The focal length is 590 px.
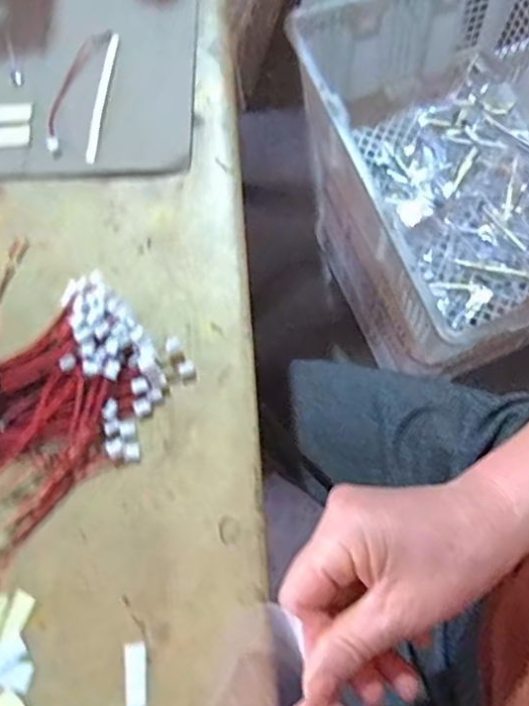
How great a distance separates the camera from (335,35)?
777mm

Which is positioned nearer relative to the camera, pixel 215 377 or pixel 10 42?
pixel 215 377

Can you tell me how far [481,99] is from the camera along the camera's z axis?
2.793 ft

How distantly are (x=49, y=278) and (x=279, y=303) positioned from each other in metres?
0.80

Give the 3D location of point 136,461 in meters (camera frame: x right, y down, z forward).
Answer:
(-0.070, 0.059, 0.332)

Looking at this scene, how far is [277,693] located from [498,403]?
0.31m

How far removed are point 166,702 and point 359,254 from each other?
0.73 metres

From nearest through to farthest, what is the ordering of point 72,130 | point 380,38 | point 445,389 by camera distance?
1. point 72,130
2. point 445,389
3. point 380,38

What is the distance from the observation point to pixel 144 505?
32.7 cm

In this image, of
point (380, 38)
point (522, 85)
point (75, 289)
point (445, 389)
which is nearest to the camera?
point (75, 289)

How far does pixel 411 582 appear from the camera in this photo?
9.99 inches

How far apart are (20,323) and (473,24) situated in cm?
80.8

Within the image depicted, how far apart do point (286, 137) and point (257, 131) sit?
6.7cm

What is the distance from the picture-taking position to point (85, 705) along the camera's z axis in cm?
30.1

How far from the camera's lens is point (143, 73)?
1.323 ft

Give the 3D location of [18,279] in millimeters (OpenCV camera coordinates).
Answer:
(-150, -46, 370)

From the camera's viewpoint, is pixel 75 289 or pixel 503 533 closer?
pixel 503 533

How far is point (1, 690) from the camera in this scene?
0.30 metres

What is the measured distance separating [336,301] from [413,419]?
2.079ft

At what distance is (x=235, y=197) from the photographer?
0.38 metres

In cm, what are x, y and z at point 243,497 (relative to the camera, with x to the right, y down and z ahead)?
(-1.1, 7.8, 32.3)

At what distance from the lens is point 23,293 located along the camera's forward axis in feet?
1.20

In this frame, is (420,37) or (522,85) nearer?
(420,37)
